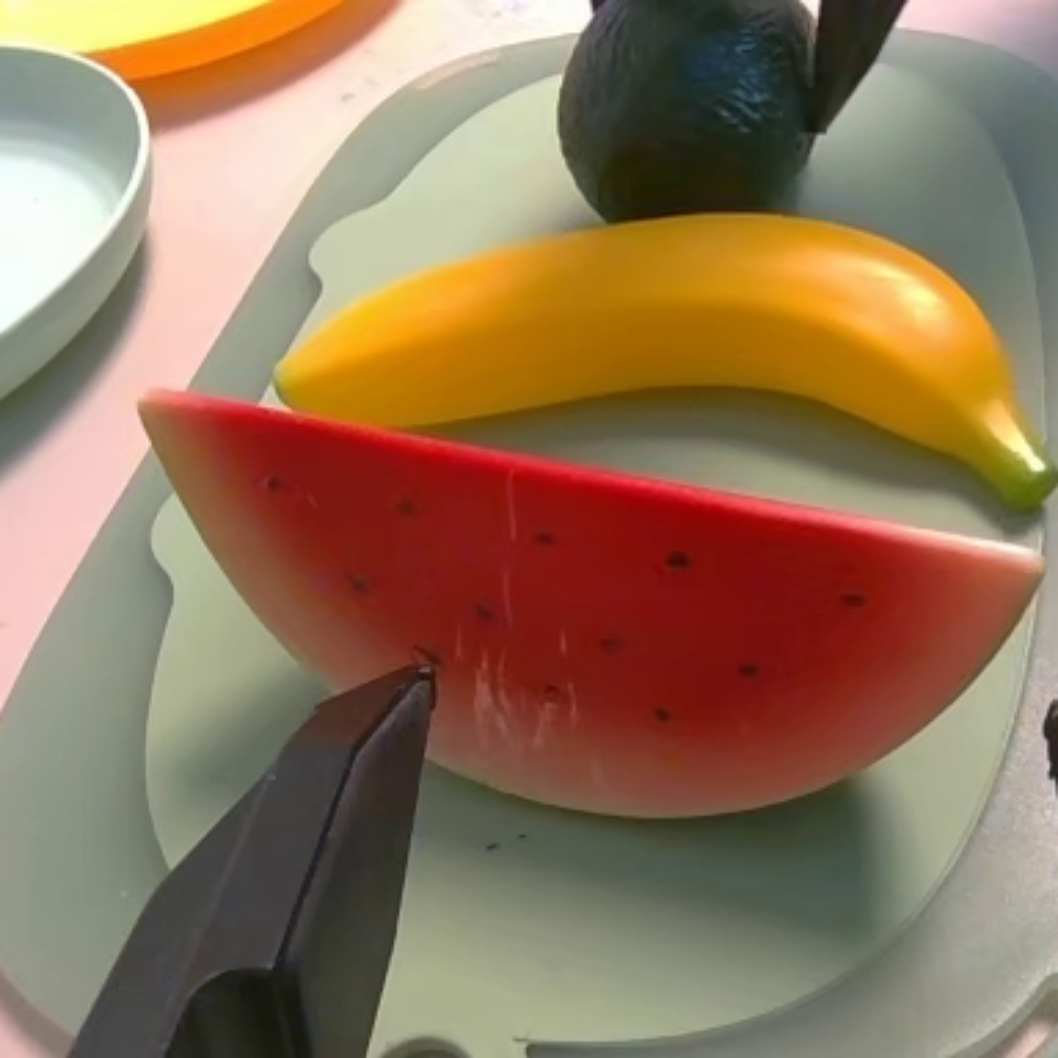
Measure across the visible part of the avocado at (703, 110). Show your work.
Actual size ≈ 5.9 cm
Edge pixels: (560, 110), (808, 110)
Size in pixels = 808 − 560 = 248 px
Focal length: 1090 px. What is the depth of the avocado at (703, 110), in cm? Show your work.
Depth = focal length × actual size ÷ size in pixels = 1090 × 5.9 ÷ 248 = 25.9 cm
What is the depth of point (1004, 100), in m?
0.30
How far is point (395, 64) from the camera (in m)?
0.36
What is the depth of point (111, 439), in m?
0.27
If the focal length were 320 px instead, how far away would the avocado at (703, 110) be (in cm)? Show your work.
Depth = focal length × actual size ÷ size in pixels = 320 × 5.9 ÷ 248 = 7.6 cm
